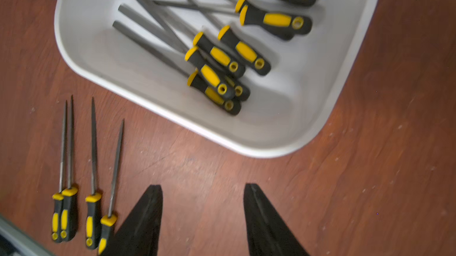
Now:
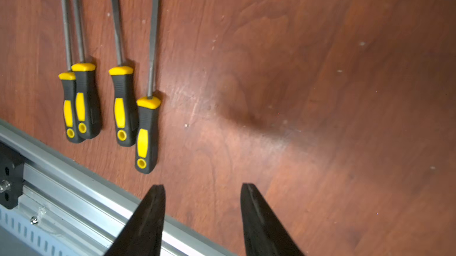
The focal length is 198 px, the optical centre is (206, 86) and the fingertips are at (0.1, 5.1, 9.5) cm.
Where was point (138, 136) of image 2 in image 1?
[99, 243]
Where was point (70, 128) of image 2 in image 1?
[55, 232]
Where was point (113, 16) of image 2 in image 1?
[91, 162]
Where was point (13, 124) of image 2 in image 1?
[12, 220]
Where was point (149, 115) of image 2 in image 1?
[108, 229]
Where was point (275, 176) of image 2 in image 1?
out of view
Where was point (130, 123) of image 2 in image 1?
[95, 234]
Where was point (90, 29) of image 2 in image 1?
[77, 166]
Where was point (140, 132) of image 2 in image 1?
[101, 240]
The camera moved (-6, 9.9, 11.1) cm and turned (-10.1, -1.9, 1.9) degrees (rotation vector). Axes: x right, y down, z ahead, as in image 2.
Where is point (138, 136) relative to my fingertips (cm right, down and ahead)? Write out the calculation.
Same point in image 1: (99, 243)
Lens distortion: small, but non-square pixels can throw off triangulation
Depth by eye: about 15.6 cm
Right of the camera: about -5.4 cm
Down from the camera: about 3.7 cm
Offset = (right, down, depth) - fingertips = (-5.4, 3.7, 15.6) - (0.1, 5.1, 9.5) = (-5.5, -1.4, 6.1) cm
Is that point where the fingertips would close? no
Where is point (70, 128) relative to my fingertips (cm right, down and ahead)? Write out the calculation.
Same point in image 1: (55, 232)
Lens distortion: small, but non-square pixels can throw off triangulation
Depth by eye: about 17.2 cm
Right of the camera: about -11.9 cm
Down from the camera: about 3.4 cm
Offset = (right, down, depth) - fingertips = (-11.9, 3.4, 17.2) - (0.1, 5.1, 9.5) = (-12.0, -1.7, 7.7) cm
Is that point where the fingertips would close? no
